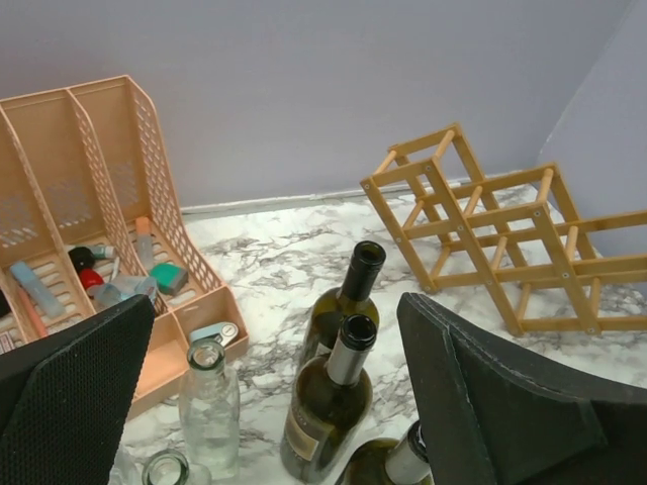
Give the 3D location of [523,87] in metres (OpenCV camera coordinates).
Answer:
(0.395, -0.308, 0.895)

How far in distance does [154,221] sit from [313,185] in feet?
1.052

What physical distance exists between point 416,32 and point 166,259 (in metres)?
0.549

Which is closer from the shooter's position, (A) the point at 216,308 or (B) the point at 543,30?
(A) the point at 216,308

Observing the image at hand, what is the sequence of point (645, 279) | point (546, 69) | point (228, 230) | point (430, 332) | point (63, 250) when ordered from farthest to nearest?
point (546, 69)
point (228, 230)
point (645, 279)
point (63, 250)
point (430, 332)

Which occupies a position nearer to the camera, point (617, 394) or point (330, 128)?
point (617, 394)

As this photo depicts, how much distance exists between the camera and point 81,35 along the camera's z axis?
1.804 ft

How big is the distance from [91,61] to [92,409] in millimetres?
613

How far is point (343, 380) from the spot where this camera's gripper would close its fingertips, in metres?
0.244

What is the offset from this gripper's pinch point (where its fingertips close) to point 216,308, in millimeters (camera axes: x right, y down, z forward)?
(-133, 72, 456)

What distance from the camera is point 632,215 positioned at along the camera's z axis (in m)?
0.634

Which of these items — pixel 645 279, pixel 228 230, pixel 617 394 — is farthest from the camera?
pixel 228 230

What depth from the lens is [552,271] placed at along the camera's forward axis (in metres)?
0.640

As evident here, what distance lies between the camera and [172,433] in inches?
20.80

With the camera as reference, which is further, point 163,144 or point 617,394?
point 163,144

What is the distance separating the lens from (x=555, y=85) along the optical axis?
0.925m

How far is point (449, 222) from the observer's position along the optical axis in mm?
656

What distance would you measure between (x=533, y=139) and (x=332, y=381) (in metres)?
0.875

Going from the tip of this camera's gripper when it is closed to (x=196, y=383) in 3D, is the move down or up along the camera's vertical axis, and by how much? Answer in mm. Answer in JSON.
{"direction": "down", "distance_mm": 95}

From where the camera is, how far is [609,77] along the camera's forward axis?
0.898m

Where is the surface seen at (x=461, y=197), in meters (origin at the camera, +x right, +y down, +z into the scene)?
(0.221, -0.072, 0.719)

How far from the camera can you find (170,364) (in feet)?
1.863

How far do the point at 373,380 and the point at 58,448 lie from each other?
580mm

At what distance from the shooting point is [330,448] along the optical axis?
16.73 inches

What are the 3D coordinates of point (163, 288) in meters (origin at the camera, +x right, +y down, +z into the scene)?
(-0.246, 0.071, 0.656)

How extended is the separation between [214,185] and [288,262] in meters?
0.203

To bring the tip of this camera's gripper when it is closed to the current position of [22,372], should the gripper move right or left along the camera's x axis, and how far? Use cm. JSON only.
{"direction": "left", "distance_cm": 3.9}
